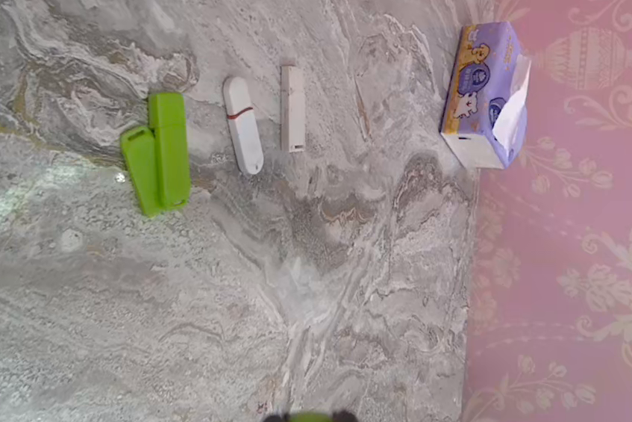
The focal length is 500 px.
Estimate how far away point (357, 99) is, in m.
0.43
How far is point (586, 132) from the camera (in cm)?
67.8
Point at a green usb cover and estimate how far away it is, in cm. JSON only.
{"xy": [163, 105], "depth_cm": 26.1}
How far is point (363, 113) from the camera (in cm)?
43.5
